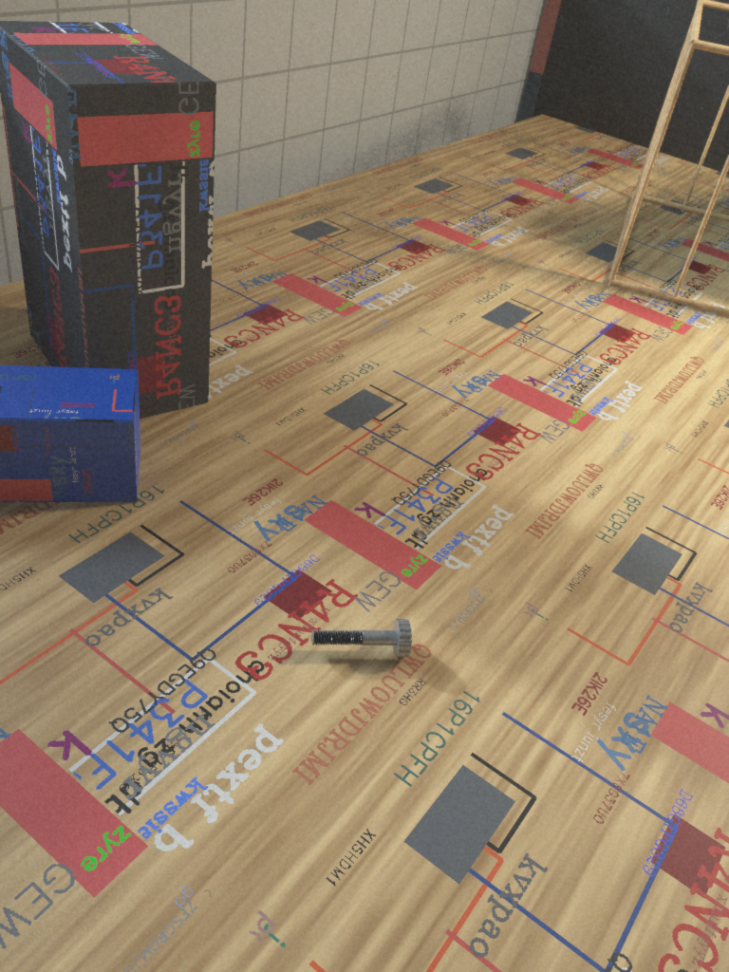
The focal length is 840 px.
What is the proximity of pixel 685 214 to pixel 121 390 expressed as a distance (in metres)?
0.628

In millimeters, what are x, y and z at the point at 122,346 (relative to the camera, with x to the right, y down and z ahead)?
(-114, -65, 396)

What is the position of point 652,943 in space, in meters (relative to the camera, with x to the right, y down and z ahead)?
(0.088, 0.139, 0.256)

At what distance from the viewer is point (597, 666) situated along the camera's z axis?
34.0cm

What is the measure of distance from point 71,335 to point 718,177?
766mm

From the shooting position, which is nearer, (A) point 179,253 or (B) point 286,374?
(A) point 179,253

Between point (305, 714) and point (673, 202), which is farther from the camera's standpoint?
point (673, 202)

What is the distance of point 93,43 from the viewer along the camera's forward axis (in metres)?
0.368

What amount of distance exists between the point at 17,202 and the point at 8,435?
145 mm

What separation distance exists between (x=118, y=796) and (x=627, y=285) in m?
0.521

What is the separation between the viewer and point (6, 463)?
0.353 metres

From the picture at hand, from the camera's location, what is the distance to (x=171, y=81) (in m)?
0.339

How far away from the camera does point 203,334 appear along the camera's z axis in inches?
16.45

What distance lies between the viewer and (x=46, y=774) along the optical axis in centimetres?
27.2

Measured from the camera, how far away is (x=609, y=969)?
0.815 feet

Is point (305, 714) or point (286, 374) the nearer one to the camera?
point (305, 714)

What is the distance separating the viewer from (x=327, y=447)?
1.411 ft
